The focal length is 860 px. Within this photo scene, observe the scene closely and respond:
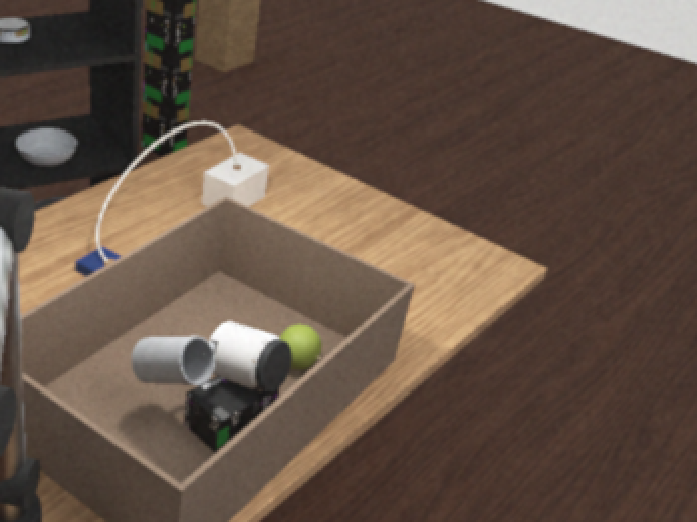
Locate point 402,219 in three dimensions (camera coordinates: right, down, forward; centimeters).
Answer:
(11.6, -9.1, 199.5)

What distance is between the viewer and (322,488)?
7.082 ft

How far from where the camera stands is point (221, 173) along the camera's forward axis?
1872 mm

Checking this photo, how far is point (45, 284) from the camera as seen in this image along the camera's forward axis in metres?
1.586

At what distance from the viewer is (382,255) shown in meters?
1.860

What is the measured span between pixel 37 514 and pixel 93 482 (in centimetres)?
8.8

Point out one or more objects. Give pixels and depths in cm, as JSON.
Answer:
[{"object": "mug", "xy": [165, 360], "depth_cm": 123.7}, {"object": "box", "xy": [223, 410], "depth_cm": 129.6}, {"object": "jar", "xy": [250, 358], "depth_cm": 129.5}]

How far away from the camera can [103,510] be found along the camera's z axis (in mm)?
1163

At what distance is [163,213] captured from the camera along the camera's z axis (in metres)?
1.859

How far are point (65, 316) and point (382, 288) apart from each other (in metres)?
0.539

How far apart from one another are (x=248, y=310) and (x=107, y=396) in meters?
0.351

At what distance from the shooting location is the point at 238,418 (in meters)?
1.310

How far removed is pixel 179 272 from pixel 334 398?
0.400 metres

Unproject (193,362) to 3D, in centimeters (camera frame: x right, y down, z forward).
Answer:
(-23.2, 15.5, 129.8)

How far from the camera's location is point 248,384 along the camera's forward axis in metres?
1.312
